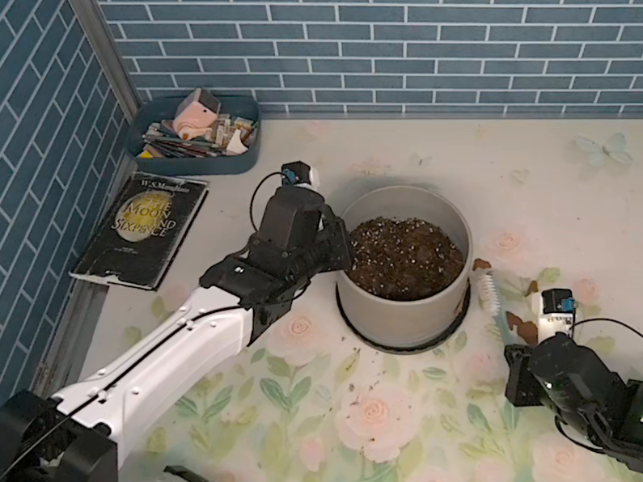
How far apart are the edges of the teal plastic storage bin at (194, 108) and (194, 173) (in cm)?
12.5
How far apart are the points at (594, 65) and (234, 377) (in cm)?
86.1
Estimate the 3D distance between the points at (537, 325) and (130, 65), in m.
0.91
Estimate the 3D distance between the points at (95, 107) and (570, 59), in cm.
90.9
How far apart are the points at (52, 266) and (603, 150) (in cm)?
101.5
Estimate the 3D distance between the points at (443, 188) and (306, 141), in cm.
30.2
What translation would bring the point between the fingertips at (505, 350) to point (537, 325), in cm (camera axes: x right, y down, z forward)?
2.7, -5.7, -8.1
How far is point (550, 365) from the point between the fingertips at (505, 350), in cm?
20.9
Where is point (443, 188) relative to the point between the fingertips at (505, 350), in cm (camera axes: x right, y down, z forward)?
-6.6, -21.8, 27.6
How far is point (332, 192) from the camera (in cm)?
111.3
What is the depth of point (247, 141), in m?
1.14
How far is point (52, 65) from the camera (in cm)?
97.5
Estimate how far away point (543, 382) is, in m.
0.63
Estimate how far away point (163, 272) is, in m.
1.00
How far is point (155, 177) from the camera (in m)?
1.11
